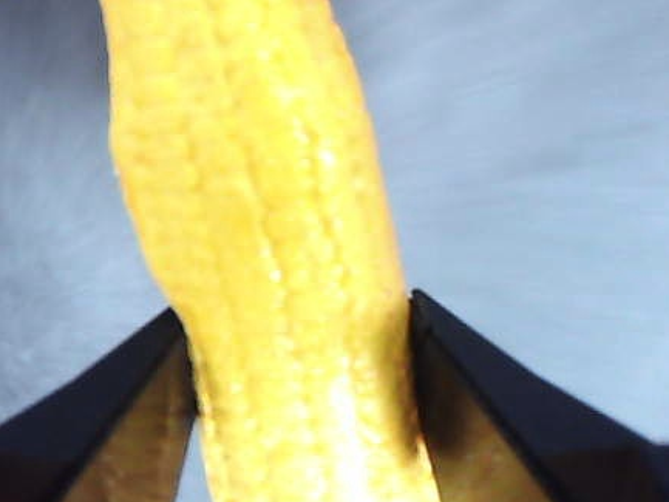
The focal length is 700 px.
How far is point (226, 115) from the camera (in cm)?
10.7
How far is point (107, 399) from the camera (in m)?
0.103
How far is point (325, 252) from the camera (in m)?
0.111
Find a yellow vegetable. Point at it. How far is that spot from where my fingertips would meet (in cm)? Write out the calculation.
Where the fingertips would meet: pixel (304, 314), depth: about 13.3 cm
Yellow vegetable: pixel (243, 147), depth: about 10.8 cm
Ahead = object depth - fingertip depth = 10.8 - 13.3 = -2.5 cm
Right of the fingertips: about -0.9 cm
Down from the fingertips: about -3.1 cm
Straight-line distance = sqrt(ahead^2 + right^2 + down^2) = sqrt((-2.5)^2 + (-0.9)^2 + (-3.1)^2) = 4.1 cm
